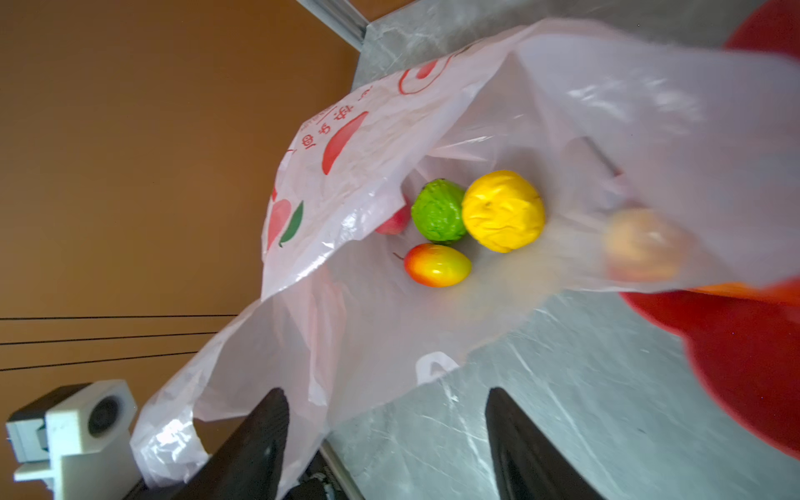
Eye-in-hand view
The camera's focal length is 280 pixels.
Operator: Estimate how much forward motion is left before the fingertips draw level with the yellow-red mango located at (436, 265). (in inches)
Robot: That'd be 7.8 in.
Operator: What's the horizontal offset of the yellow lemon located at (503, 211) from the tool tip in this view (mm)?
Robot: It comes to 106 mm right.
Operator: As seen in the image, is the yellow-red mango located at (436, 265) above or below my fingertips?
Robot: The yellow-red mango located at (436, 265) appears above the fingertips in the image.
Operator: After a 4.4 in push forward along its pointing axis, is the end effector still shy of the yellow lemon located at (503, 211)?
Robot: yes
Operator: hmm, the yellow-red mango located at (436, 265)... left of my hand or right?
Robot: The answer is right.
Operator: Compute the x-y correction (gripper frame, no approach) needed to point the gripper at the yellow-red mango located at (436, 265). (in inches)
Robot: Go 2.1 in right and 2.8 in down.
